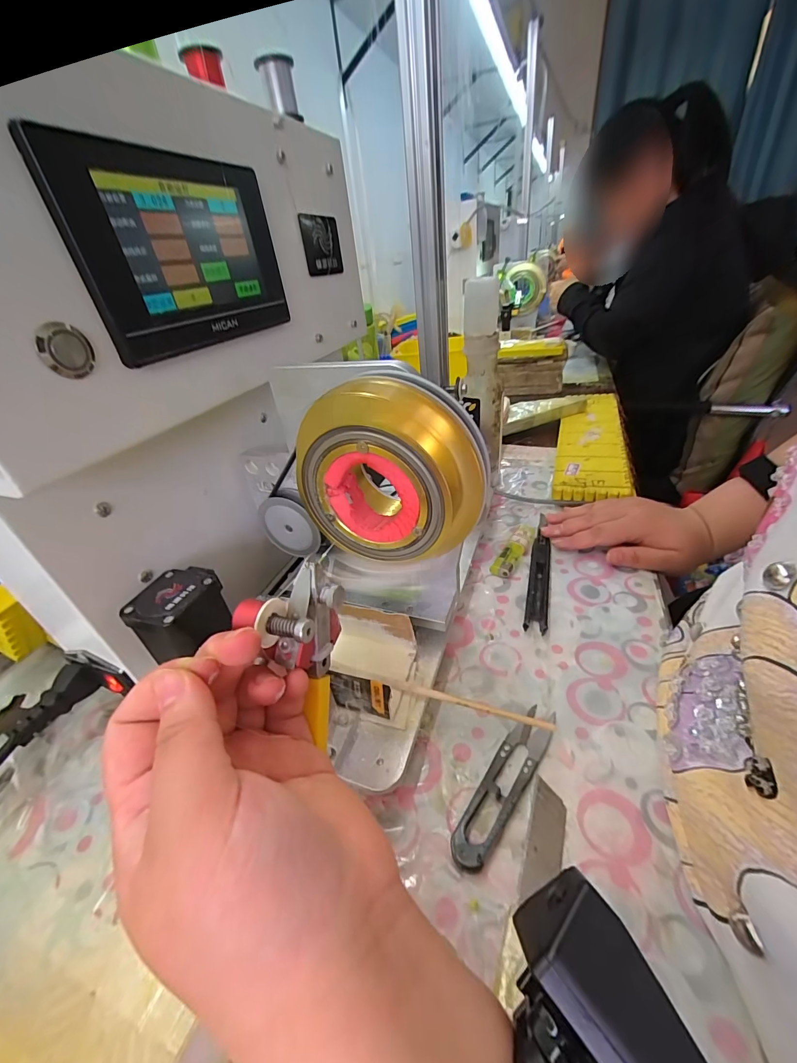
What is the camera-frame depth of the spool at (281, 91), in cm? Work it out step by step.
Opposite edges: (272, 52), (284, 116)
Physical size across the view ≈ 4.5 cm
Apparent size = √((284 - 272)² + (116 - 52)²) = 65 px
Focal length ≈ 390 px
Distance from the camera = focal length · physical size / apparent size = 390 · 4.5 / 65 = 27.0 cm
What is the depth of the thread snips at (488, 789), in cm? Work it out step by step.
Opposite edges: (535, 727), (458, 869)
Physical size across the view ≈ 9.4 cm
Apparent size = √((535 - 458)² + (869 - 727)²) = 162 px
Distance from the camera = focal length · physical size / apparent size = 390 · 9.4 / 162 = 22.6 cm
